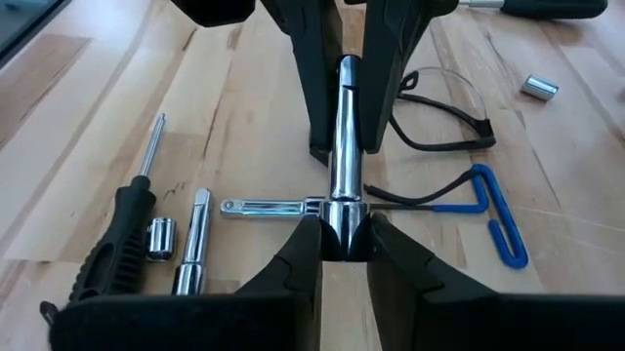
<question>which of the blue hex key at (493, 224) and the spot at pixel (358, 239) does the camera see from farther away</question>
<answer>the blue hex key at (493, 224)</answer>
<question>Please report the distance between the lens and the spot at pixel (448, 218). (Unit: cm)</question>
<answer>21.0 centimetres</answer>
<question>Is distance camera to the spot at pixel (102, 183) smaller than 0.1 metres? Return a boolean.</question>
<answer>false</answer>
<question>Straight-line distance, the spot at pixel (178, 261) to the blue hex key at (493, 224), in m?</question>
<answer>0.198 metres</answer>
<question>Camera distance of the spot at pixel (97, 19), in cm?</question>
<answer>31.4 centimetres</answer>
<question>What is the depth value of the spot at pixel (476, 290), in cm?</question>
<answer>5.9 centimetres</answer>
